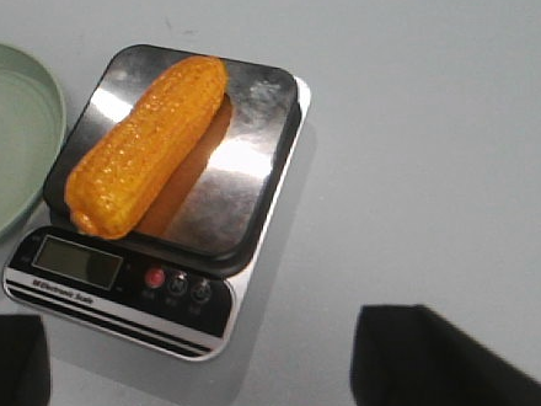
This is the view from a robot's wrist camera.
Work out the camera-relative left/right, up/down and forward/back move that takes the corn at (114, 183) to the spot where the scale at (164, 288) is. (in mm)
=> Right 26 mm, down 59 mm, forward 18 mm.
Is the corn over 22 mm wide?
=> Yep.
